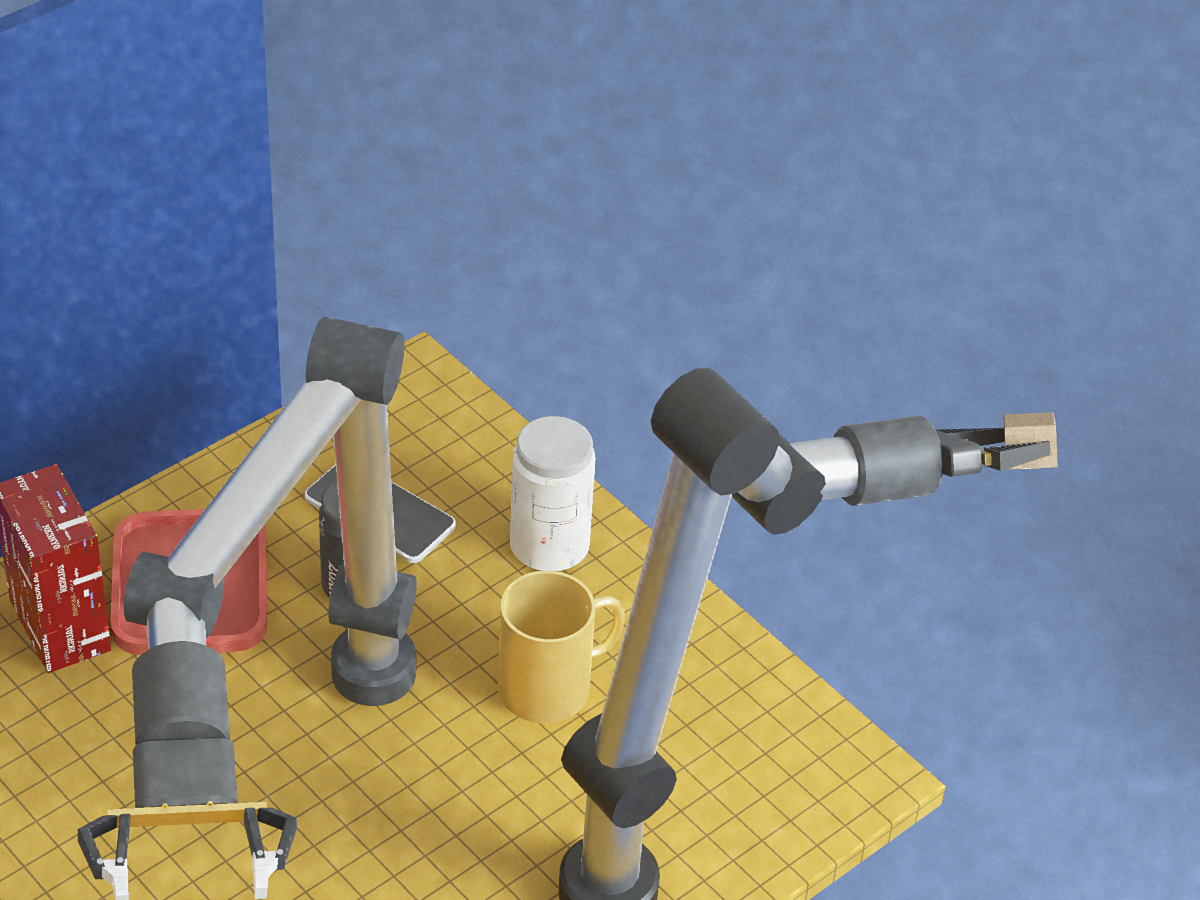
Query: I want to know how far the mug near column 550, row 645 is from the box near column 53, row 568.
Result: 0.4 m
Query: What is the distance between the camera and the jar near column 552, row 493?
Result: 2.6 m
Query: 1.2 m: is the surface at column 522, row 538 farther than that from the camera? True or false?
Result: True
Query: Estimate the camera's range to the box near column 53, row 568.
Result: 2.5 m
Query: the surface at column 626, row 486 vs the mug near column 550, row 645, which is further away
Result: The surface at column 626, row 486
Query: Calculate the distance from the surface at column 332, row 897 to the surface at column 522, row 538.
Result: 0.4 m
